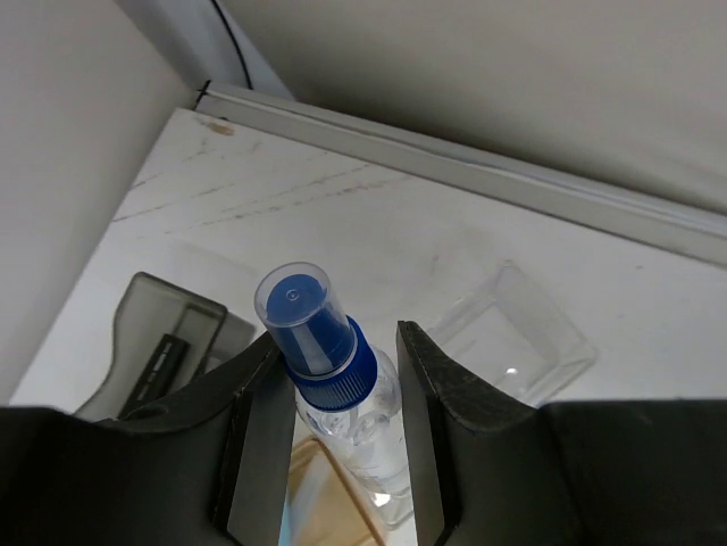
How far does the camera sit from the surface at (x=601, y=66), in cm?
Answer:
About 26.4 cm from the camera.
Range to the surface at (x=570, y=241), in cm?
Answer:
The depth is 34.1 cm.
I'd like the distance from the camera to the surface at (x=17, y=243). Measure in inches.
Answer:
I'd say 14.0 in.
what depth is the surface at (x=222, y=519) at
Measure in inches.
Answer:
Roughly 2.8 in from the viewpoint.
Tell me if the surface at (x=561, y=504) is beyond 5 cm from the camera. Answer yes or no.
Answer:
no
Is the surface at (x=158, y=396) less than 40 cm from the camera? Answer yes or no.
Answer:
yes
